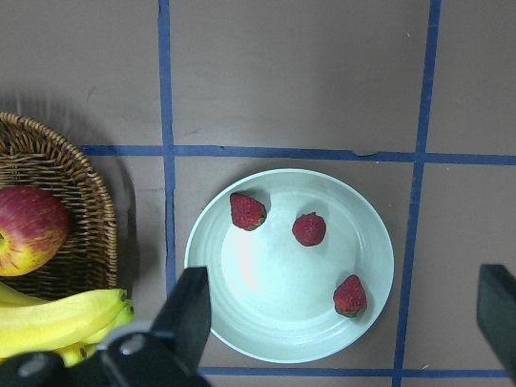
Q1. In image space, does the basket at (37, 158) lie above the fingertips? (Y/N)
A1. Y.

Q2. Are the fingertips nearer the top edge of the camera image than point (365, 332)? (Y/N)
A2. Y.

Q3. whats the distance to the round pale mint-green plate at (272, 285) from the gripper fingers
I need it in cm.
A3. Something like 30.1 cm.

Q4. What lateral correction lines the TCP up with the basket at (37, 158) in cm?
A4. Close to 27.0 cm to the left.

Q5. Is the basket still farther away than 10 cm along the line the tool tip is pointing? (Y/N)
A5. Y

